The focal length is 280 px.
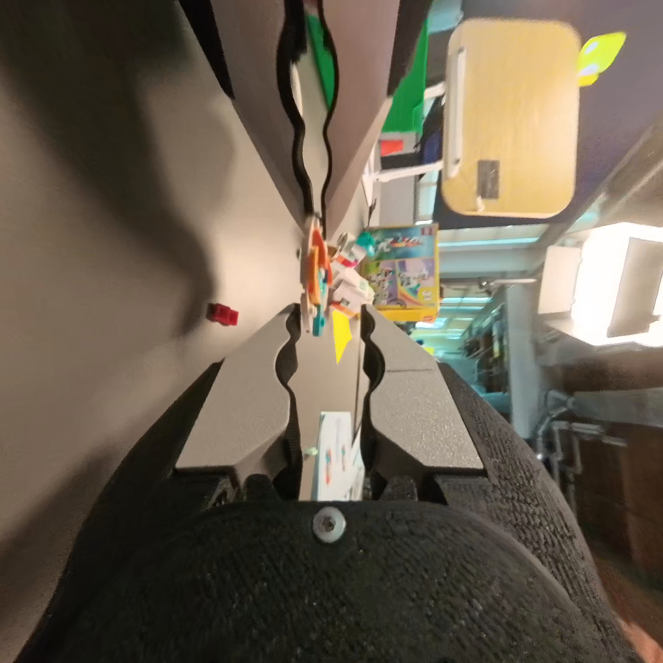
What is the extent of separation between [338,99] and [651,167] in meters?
3.807

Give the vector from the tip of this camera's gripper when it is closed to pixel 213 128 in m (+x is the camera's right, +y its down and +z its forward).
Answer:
(-0.058, -0.087, -0.015)

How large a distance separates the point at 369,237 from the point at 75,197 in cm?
22.6

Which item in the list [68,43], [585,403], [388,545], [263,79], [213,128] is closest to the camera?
[388,545]

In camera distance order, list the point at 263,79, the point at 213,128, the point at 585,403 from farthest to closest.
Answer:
the point at 585,403, the point at 213,128, the point at 263,79

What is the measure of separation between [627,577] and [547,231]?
177.31 inches

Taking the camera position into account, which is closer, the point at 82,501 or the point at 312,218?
the point at 82,501

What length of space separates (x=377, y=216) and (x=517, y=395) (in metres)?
5.042

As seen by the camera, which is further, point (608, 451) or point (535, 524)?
point (608, 451)

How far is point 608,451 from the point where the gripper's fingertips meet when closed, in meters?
4.934

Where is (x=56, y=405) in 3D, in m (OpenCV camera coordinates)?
(-0.078, 0.021, 0.079)

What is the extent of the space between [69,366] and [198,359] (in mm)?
52

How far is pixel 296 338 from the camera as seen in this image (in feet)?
0.407

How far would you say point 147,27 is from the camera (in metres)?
0.103

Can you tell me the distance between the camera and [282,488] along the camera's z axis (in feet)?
0.725

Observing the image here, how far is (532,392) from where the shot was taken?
4569mm

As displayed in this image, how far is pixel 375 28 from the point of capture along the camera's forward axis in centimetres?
9.1

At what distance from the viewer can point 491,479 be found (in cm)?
6.1

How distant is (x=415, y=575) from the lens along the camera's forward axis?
0.044 m

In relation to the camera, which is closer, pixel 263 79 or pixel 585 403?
pixel 263 79

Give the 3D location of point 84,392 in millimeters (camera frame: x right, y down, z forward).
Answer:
(-76, 19, 86)

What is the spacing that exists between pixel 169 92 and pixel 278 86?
1.84 inches

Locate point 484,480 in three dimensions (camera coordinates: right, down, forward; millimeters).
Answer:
(33, 33, 61)

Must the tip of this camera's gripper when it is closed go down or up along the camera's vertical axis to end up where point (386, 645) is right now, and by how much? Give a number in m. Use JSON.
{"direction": "down", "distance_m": 0.056}

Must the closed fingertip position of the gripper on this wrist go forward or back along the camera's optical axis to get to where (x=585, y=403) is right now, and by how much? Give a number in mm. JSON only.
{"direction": "forward", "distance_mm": 3227}

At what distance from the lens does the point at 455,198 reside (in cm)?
50.3

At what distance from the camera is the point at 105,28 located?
8.9 centimetres
